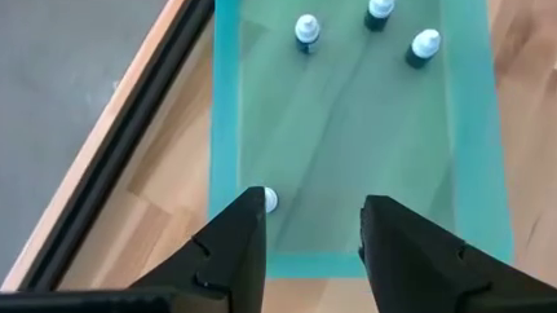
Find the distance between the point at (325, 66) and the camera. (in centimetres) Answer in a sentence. The point at (325, 66) appears at a camera distance of 34.4 cm.
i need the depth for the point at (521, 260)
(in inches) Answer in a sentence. Relative to the camera, the point at (521, 260) sits at a depth of 12.4 in.
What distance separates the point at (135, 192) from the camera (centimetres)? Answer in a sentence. The point at (135, 192) lies at roughly 34.1 cm from the camera.
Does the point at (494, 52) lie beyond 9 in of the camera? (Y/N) Y
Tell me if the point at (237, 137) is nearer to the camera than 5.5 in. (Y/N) N
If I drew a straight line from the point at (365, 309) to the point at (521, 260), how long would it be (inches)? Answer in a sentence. distance from the point at (365, 309) to the point at (521, 260) is roughly 4.8 in
